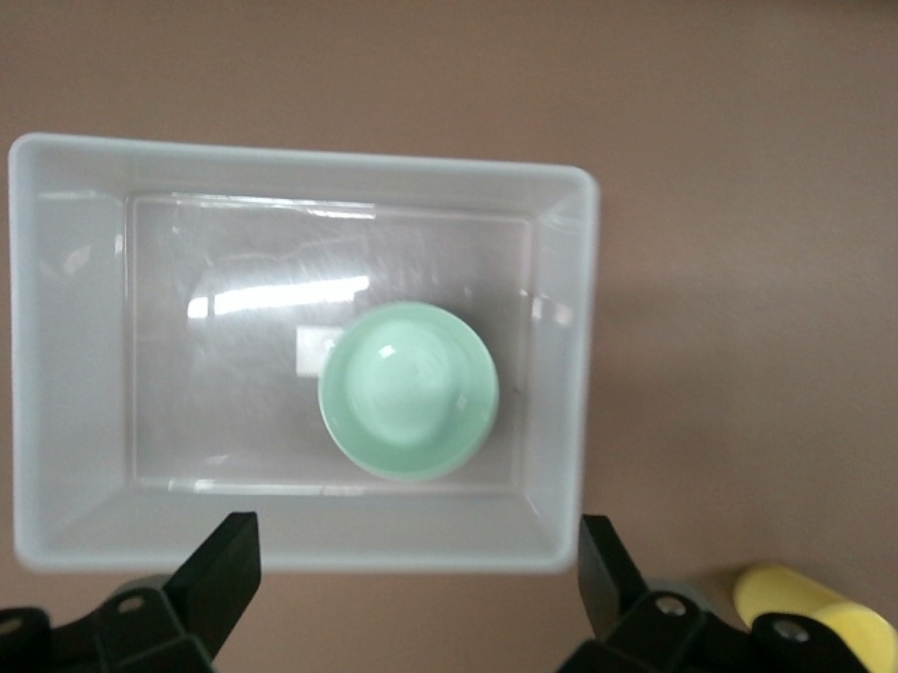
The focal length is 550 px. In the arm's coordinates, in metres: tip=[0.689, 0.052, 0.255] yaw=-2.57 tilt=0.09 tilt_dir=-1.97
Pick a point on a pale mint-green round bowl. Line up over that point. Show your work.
Pale mint-green round bowl: pixel (410, 382)
Where the gripper would land: (415, 412)
Error right in the picture ~ -0.003 m
Error up in the picture ~ 0.022 m
Picture right, in the arm's axes = (cos(yaw), sin(yaw)) = (cos(-2.57), sin(-2.57)) = (-0.841, -0.541)
Picture up, in the arm's axes = (-sin(yaw), cos(yaw)) = (0.541, -0.841)
Move = error right * picture right + error up * picture up = -0.003 * (-0.841, -0.541) + 0.022 * (0.541, -0.841) = (0.014, -0.017) m
Target = tip + move = (0.689, 0.052) + (0.014, -0.017) = (0.703, 0.035) m
Length of the move = sqrt(0.014**2 + (-0.017)**2) = 0.022 m
Lined up already (within 0.02 m)? 0.022 >= 0.02, so no
